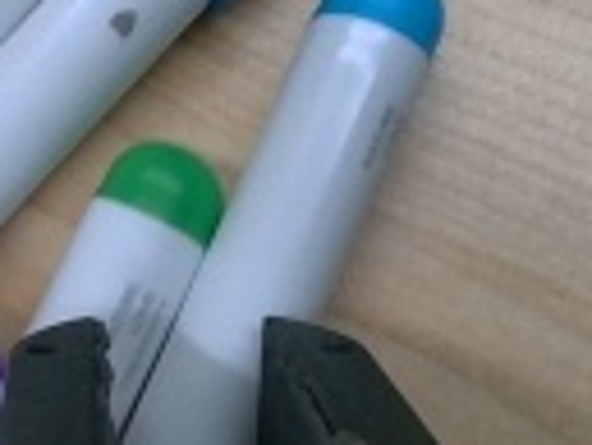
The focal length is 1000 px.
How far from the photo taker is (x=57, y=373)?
0.08 m

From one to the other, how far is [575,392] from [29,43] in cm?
7.5

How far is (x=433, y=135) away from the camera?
129 millimetres

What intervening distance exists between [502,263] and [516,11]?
1.23 inches

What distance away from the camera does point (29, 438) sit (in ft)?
0.24

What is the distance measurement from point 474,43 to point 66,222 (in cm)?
5.5

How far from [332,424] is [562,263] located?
57 millimetres

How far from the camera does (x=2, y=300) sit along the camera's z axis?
0.404ft

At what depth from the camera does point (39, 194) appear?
0.13 m

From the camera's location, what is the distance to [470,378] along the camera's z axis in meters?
0.12

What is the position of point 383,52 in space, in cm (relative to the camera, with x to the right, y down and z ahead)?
(0.9, -1.8, 11.6)

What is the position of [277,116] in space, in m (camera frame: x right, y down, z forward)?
(-0.003, -0.012, 0.118)

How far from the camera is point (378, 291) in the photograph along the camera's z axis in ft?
0.41

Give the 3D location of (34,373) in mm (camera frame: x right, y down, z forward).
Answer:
(-22, 13, 83)

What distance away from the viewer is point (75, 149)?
5.02 inches

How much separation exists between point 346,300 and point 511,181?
24 mm

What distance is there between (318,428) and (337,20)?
0.06m

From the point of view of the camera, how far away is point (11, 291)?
123 millimetres
